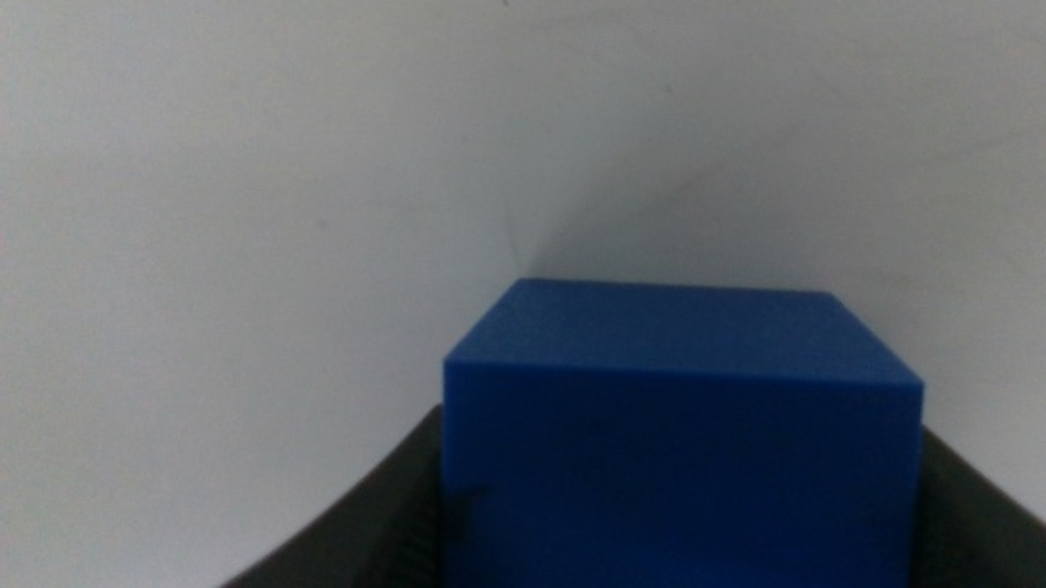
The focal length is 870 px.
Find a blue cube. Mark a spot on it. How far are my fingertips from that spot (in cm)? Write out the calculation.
Where the fingertips would meet: at (658, 480), depth ≈ 11.9 cm
Blue cube: at (676, 434), depth ≈ 9.4 cm
Forward = object depth - fingertip depth = 9.4 - 11.9 = -2.5 cm
Right of the fingertips ≈ 0.0 cm
Down from the fingertips ≈ -1.2 cm
Straight-line distance = sqrt(forward^2 + right^2 + down^2) = sqrt((-2.5)^2 + 0.0^2 + (-1.2)^2) = 2.8 cm
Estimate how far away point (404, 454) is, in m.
0.101
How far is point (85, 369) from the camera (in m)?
0.150
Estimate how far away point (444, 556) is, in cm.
9.8
